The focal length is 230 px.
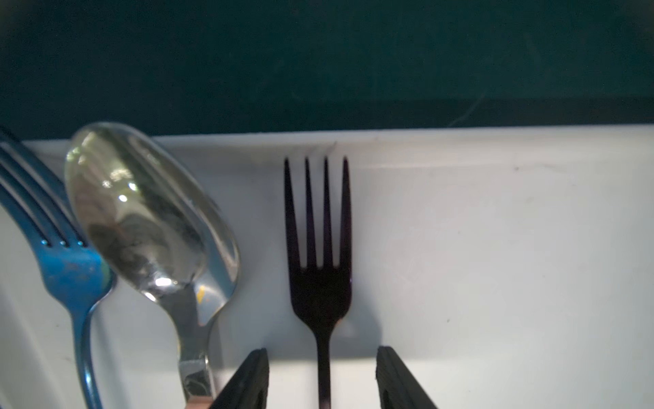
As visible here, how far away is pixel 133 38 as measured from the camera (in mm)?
67

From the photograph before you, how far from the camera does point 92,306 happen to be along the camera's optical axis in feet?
0.290

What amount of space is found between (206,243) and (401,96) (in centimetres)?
7.7

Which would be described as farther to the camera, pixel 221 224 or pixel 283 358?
pixel 283 358

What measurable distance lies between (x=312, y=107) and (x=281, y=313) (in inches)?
2.99

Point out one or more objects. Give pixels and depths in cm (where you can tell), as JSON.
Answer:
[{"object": "fork", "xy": [318, 283], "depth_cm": 8.9}, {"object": "white tray", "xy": [496, 247], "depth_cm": 8.9}, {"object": "shiny spoon", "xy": [149, 212]}]

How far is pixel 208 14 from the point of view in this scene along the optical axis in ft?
0.217

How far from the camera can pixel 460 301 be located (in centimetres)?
9.6

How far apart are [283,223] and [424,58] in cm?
6.8

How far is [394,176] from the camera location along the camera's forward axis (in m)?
0.080

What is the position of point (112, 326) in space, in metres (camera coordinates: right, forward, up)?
(-0.087, 0.094, -0.045)

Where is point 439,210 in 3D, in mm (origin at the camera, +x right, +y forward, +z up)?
(42, 84, 0)

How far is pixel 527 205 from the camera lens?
0.276 feet

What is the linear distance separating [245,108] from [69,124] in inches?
2.24

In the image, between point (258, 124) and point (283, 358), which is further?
point (283, 358)

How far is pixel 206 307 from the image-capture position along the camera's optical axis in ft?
0.277

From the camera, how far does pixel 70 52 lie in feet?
0.223

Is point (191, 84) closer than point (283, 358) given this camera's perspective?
Yes
